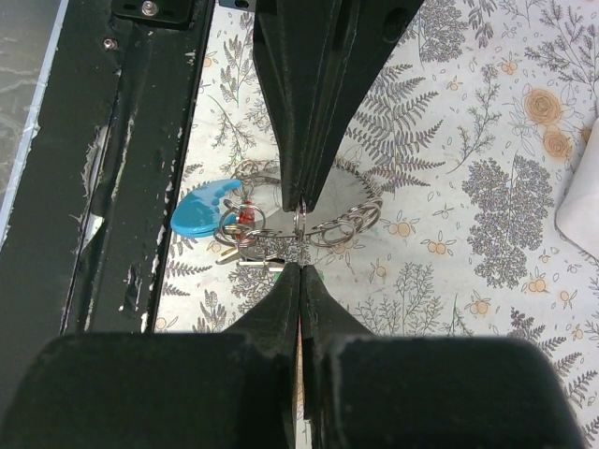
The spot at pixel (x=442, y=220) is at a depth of 12.8 inches.
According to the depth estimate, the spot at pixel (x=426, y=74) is 14.0 inches from the camera.
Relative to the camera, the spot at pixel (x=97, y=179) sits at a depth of 11.9 inches.
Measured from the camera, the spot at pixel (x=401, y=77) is 13.8 inches away.
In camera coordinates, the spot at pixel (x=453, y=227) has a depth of 12.8 inches.
